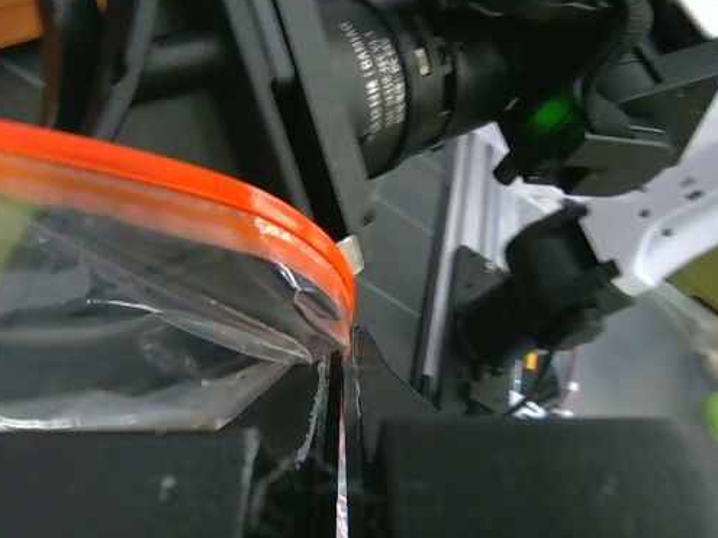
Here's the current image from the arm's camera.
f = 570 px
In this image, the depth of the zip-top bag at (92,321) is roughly 0.11 m.
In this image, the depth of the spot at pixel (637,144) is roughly 0.20 m.
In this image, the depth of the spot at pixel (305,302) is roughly 0.12 m.
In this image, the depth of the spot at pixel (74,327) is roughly 0.11 m.
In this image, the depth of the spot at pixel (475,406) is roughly 0.44 m.
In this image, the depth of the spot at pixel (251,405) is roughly 0.09 m.
